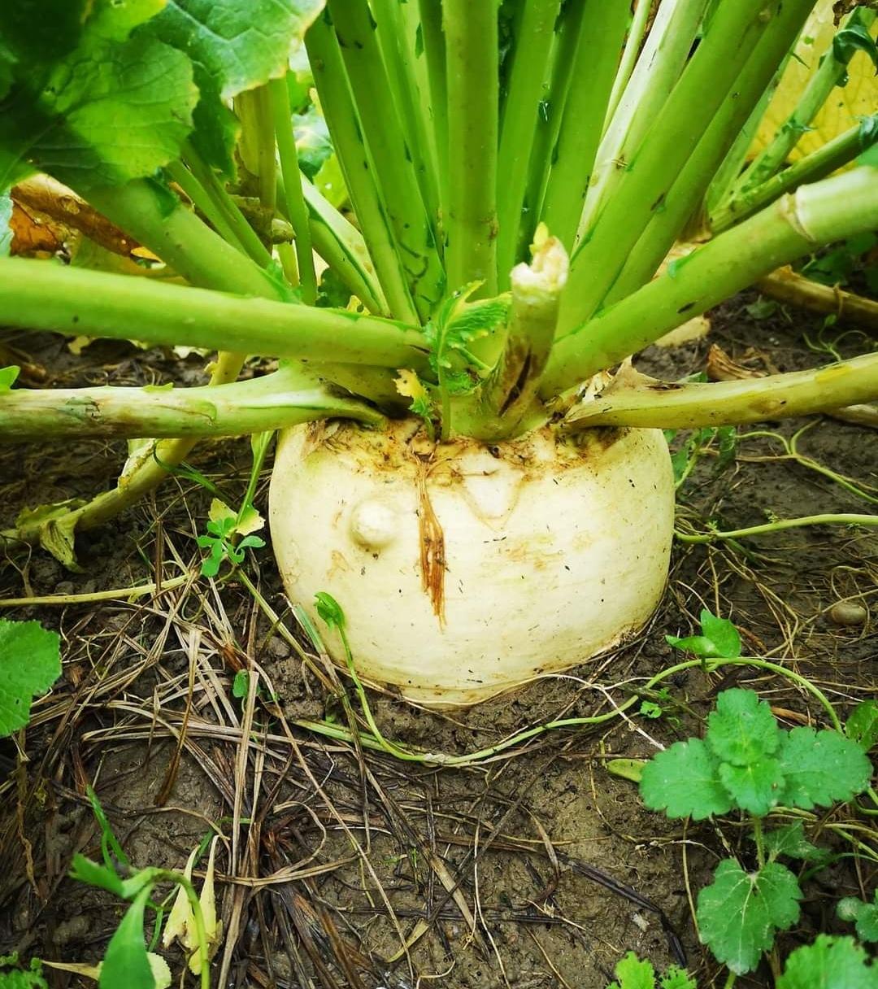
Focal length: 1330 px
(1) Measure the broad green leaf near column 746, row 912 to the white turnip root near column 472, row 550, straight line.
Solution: 152 millimetres
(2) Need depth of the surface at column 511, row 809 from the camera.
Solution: 473 millimetres
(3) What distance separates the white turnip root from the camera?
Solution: 477 millimetres
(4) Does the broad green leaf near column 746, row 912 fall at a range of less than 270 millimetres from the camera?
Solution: No
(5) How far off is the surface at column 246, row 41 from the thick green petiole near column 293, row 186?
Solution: 81 millimetres
